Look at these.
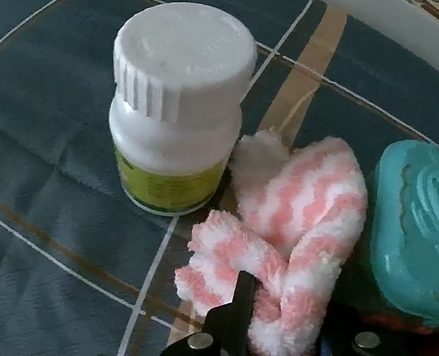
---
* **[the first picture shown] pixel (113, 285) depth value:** 0.151 m
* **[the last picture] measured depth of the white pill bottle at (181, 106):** 0.099 m
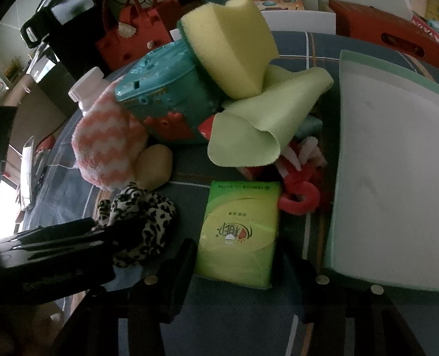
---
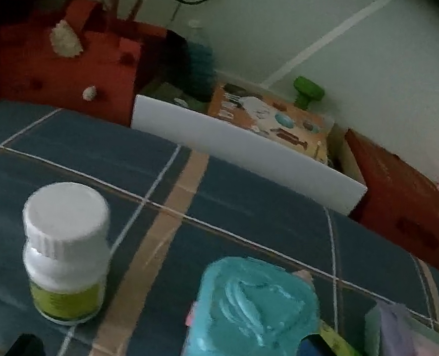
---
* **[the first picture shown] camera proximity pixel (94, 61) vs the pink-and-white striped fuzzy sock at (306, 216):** the pink-and-white striped fuzzy sock at (306, 216)
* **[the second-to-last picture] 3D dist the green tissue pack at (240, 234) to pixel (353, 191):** 0.077 m
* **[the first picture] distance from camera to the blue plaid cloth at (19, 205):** 0.160 m
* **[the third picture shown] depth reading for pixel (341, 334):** 0.271 m
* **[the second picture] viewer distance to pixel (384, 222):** 0.086 m
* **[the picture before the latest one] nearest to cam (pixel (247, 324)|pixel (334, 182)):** pixel (247, 324)
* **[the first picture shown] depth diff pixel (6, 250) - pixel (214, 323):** 0.059 m
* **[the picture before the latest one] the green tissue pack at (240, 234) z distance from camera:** 0.102 m
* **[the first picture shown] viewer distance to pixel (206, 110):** 0.104 m
